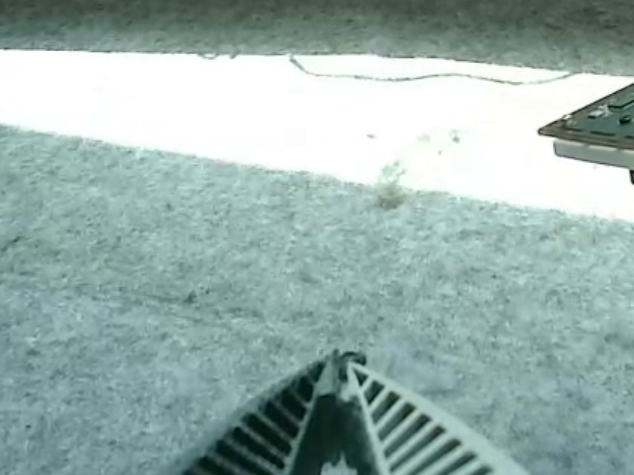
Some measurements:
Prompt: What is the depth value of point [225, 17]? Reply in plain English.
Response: Along the camera's viewing axis, point [225, 17] is 16.1 in out.

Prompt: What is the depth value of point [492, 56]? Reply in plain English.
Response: Along the camera's viewing axis, point [492, 56] is 14.1 in out.

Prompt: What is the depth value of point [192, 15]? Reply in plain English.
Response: Along the camera's viewing axis, point [192, 15] is 16.3 in out.

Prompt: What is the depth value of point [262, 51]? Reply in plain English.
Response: Along the camera's viewing axis, point [262, 51] is 15.0 in out.

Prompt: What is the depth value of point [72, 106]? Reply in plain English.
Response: Along the camera's viewing axis, point [72, 106] is 14.4 in out.

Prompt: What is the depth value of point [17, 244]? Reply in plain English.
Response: Along the camera's viewing axis, point [17, 244] is 12.0 in out.

